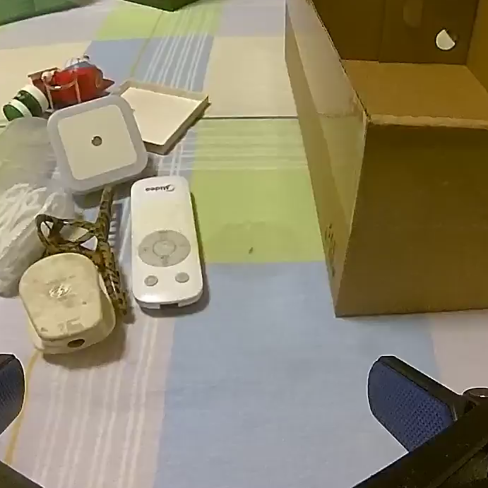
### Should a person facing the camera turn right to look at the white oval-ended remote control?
Yes.

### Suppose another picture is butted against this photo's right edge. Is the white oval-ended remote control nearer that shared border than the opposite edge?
No.

